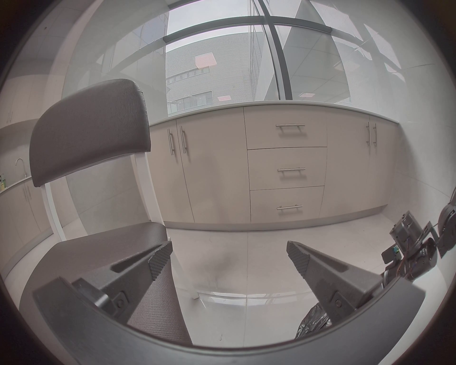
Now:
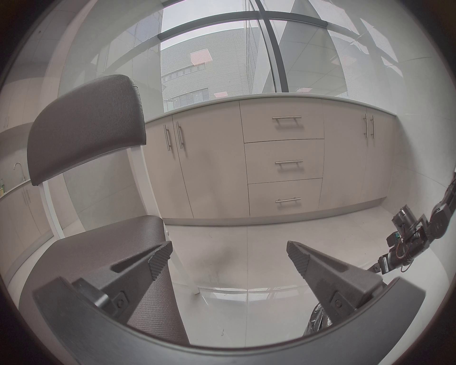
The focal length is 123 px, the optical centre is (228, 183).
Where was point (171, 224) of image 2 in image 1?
[171, 227]
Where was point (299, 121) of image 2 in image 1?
[303, 129]
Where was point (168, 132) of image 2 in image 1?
[172, 137]
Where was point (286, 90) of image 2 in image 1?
[290, 96]
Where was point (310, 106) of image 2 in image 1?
[313, 114]
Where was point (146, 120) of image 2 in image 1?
[150, 125]
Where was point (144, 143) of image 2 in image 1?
[148, 150]
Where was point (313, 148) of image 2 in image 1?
[316, 156]
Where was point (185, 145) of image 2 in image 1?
[188, 149]
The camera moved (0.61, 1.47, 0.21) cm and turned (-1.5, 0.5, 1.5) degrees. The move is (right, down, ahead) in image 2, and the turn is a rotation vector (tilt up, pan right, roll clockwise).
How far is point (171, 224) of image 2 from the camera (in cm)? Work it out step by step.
Match in image 1: (171, 227)
Lens distortion: too large to triangulate
Depth ≈ 93.7 cm
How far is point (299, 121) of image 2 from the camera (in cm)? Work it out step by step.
Match in image 1: (303, 129)
Lens distortion: too large to triangulate
Depth ≈ 53.3 cm
